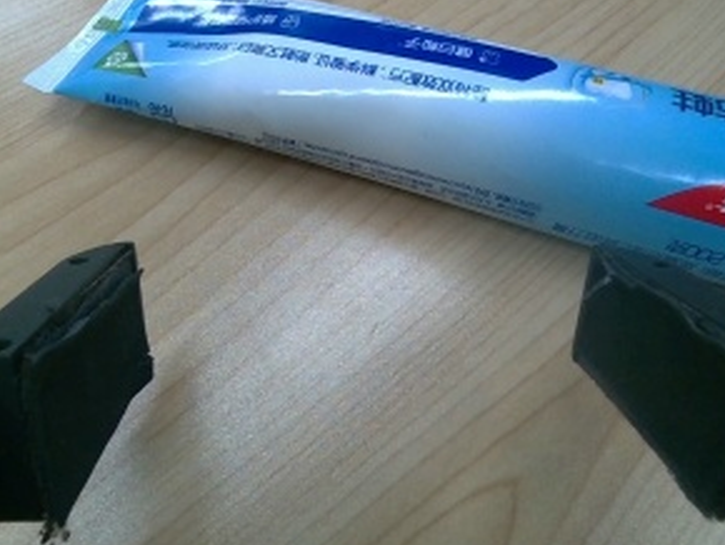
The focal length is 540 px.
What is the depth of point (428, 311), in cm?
12.7
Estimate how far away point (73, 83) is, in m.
0.136
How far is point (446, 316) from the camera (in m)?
0.126
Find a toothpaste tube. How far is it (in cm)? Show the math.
Position in the image: (598, 156)
Edges: (437, 199), (475, 41)
Size in the image = √((475 − 437)² + (199 − 41)²) = 163 px
Actual size ≈ 3.6 cm
Distance from the camera = focal length × actual size ÷ size in the image = 540 × 3.6 ÷ 163 = 11.9 cm
